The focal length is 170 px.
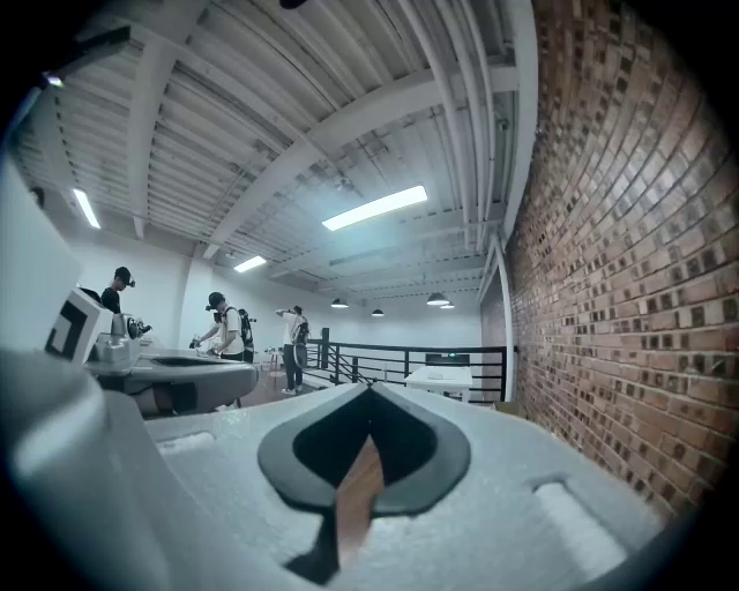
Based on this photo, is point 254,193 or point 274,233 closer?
point 254,193

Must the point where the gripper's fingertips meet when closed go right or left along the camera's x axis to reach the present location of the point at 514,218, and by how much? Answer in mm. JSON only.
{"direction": "right", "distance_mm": 1633}

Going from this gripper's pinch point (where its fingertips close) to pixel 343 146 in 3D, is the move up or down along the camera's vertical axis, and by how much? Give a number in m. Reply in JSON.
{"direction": "up", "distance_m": 1.610}

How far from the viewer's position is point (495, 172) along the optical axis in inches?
62.62

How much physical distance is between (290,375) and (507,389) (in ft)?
11.146

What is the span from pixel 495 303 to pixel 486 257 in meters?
1.134

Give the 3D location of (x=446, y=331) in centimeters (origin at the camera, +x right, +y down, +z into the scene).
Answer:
(276.0, 129.8, 611.9)

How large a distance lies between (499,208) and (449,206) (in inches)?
28.93

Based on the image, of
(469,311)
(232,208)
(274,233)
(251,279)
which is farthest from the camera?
(469,311)

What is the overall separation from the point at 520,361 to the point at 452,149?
260.0 centimetres

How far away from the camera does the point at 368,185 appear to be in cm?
202.6

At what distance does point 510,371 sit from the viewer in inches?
67.84

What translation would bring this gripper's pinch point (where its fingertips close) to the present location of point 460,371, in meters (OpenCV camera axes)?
(1.008, 0.789, 1.664)

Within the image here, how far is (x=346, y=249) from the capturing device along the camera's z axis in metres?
3.289

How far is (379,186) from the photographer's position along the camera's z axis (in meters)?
2.043

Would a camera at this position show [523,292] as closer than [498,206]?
Yes

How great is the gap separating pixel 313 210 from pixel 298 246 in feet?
4.512

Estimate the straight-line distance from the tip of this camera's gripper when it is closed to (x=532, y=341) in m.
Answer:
2.125

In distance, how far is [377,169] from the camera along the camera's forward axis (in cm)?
176.9

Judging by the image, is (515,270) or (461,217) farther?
(461,217)

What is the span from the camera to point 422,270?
443.7 cm

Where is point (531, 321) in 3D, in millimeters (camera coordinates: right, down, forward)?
(1648, 254, 1420)

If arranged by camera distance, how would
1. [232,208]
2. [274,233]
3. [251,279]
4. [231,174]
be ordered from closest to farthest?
[231,174], [232,208], [274,233], [251,279]

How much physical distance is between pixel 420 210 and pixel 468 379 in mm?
2354

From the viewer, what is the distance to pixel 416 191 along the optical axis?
53.70 inches

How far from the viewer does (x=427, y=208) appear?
242.6 cm

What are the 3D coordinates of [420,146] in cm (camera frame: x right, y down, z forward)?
(50.6, -155.7, 143.5)
